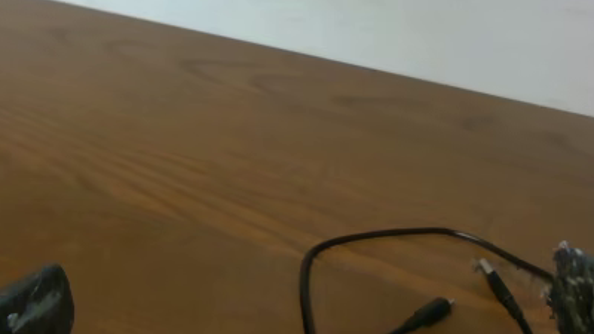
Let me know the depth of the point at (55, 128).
roughly 44.0 cm
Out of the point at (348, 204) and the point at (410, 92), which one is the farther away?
the point at (410, 92)
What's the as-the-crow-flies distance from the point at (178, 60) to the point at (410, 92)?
roughly 28.5 cm
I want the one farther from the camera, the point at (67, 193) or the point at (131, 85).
the point at (131, 85)
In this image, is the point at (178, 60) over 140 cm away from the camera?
no
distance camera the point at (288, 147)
roughly 45.0 cm
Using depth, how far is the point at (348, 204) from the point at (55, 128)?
roughly 27.5 cm
